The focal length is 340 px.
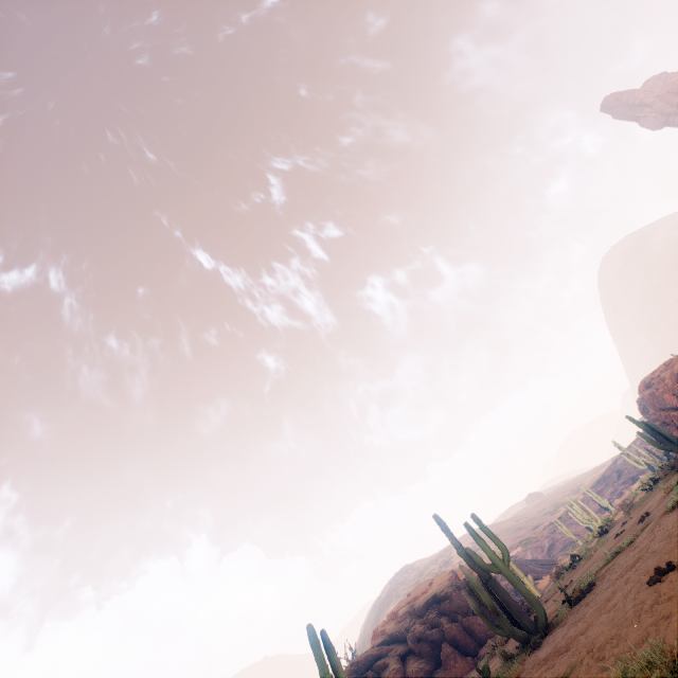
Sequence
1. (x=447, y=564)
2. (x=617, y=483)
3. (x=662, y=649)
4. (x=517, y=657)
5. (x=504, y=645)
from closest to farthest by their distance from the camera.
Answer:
(x=662, y=649)
(x=517, y=657)
(x=504, y=645)
(x=617, y=483)
(x=447, y=564)

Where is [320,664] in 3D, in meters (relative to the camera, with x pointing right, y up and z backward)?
(-0.50, -8.78, -9.13)

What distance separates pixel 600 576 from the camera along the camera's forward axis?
9422 mm

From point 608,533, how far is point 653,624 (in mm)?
20521

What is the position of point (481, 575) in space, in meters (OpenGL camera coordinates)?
(4.33, -7.20, -10.31)

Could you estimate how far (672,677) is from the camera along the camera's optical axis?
7.57 ft

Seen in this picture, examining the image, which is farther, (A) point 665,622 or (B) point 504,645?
(B) point 504,645

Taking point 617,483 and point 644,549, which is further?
point 617,483

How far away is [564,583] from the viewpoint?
1563cm

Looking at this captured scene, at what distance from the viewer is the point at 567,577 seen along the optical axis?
16656 mm

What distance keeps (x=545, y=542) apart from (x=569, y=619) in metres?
59.8

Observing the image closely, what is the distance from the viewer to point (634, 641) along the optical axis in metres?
3.71

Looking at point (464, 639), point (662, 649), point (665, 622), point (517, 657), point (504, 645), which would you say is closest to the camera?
point (662, 649)

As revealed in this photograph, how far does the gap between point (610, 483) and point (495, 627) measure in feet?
220

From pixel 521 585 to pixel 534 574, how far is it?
28891 mm

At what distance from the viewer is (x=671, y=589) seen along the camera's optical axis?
4.11 metres

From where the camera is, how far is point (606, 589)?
7332mm

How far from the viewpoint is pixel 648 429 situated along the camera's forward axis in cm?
1850

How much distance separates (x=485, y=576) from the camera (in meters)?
10.2

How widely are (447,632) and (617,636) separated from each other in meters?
17.7

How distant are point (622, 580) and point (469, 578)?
4062 mm

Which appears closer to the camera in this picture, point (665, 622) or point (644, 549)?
point (665, 622)

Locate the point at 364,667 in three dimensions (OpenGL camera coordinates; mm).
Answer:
(1465, -18572, -19141)
